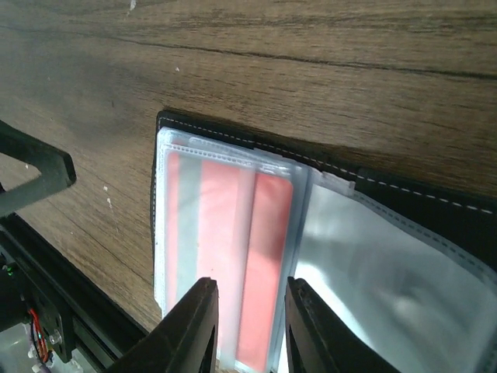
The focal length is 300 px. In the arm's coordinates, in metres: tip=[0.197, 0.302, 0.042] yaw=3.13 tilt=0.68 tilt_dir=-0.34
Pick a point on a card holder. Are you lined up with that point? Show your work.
Card holder: pixel (396, 250)
Going straight down, the gripper lands at: (282, 273)
Gap right in the picture ≈ 0.037 m
Gap up in the picture ≈ 0.019 m
Picture right, in the arm's axes = (cos(yaw), sin(yaw)) = (cos(3.13), sin(3.13)) = (-1.000, 0.012)
Picture up, in the arm's axes = (-sin(yaw), cos(yaw)) = (-0.012, -1.000)
Move = gap right × picture right + gap up × picture up = 0.037 × (-1.000, 0.012) + 0.019 × (-0.012, -1.000) = (-0.037, -0.019) m
New position = tip + move = (0.197, 0.302) + (-0.037, -0.019) = (0.160, 0.283) m
Length of the move = √((-0.037)² + (-0.019)²) = 0.042 m
Lined up (within 0.02 m)? 0.042 ≥ 0.02, so no
